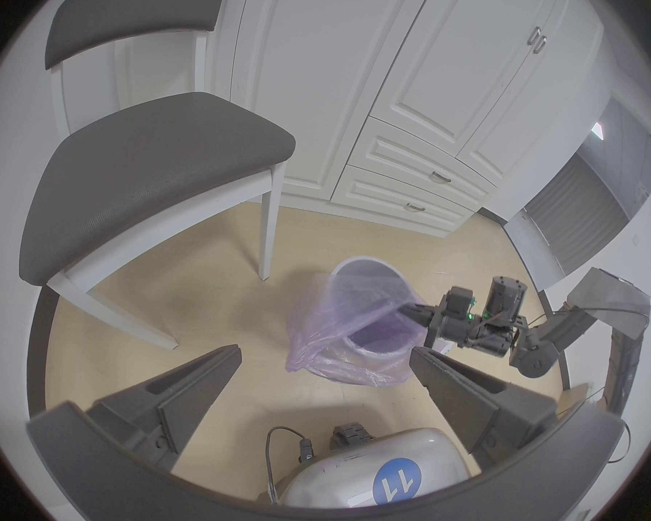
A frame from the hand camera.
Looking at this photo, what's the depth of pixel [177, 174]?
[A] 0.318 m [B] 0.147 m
[B] 0.147 m

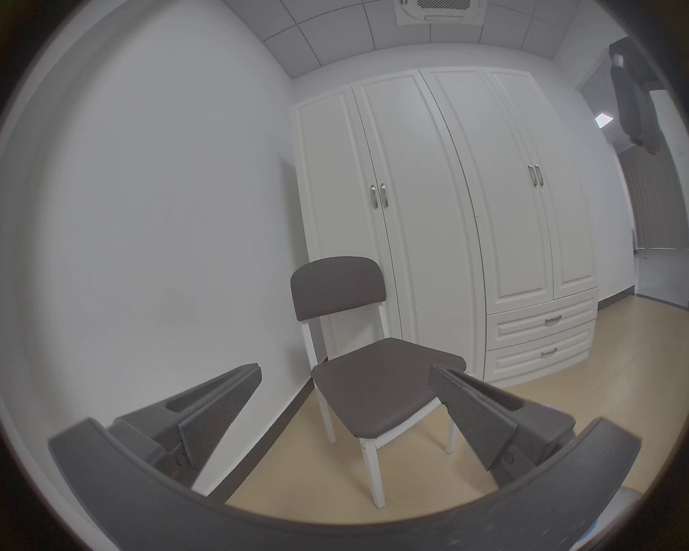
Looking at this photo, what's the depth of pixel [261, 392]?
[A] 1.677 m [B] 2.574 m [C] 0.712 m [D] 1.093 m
[C] 0.712 m

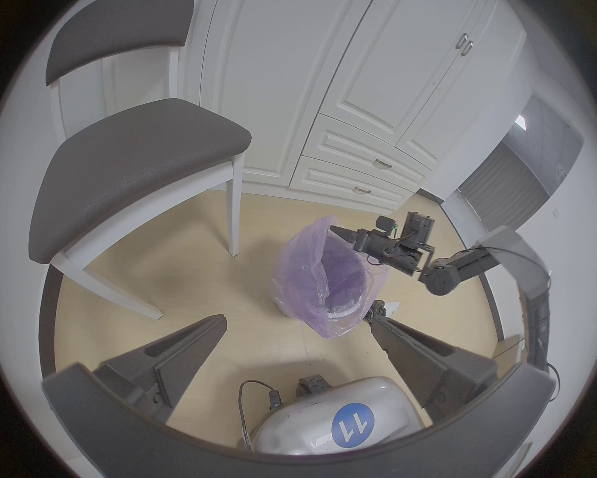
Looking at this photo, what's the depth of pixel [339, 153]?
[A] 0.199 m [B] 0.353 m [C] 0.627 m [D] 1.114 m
[C] 0.627 m

